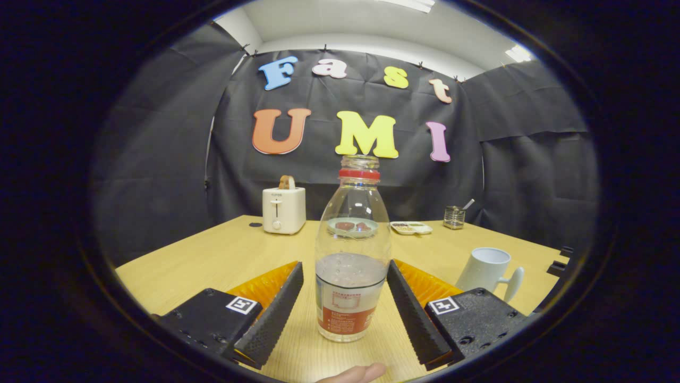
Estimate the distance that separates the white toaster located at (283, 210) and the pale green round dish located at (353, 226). That's roughly 18.8in.
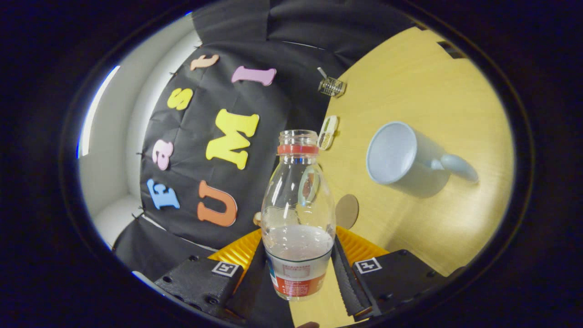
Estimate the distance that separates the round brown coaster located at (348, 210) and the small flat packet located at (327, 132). That's roughly 15.1in.
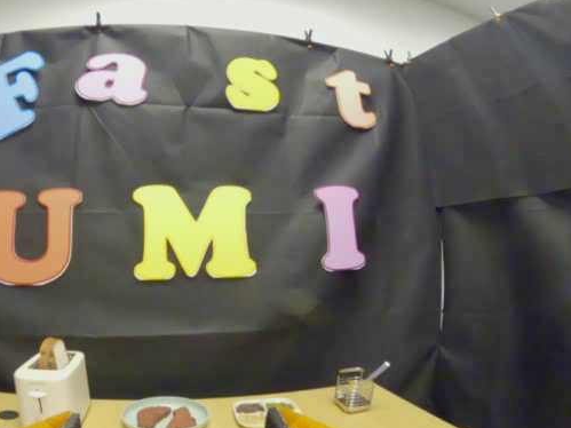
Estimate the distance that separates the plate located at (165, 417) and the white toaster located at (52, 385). That's roughly 11.3in.
